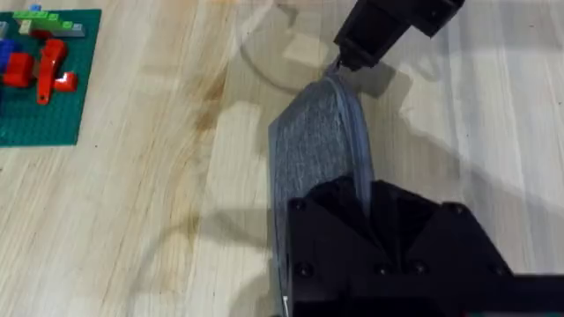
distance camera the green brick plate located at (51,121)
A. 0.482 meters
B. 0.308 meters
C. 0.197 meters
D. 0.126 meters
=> B
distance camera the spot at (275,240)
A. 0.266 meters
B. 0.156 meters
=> A
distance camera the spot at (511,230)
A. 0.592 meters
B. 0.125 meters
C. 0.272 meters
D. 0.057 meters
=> C
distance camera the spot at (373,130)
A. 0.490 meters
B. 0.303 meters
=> B
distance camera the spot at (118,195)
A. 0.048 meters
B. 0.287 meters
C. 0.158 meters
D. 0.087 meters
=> B
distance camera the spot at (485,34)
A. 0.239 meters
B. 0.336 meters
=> B
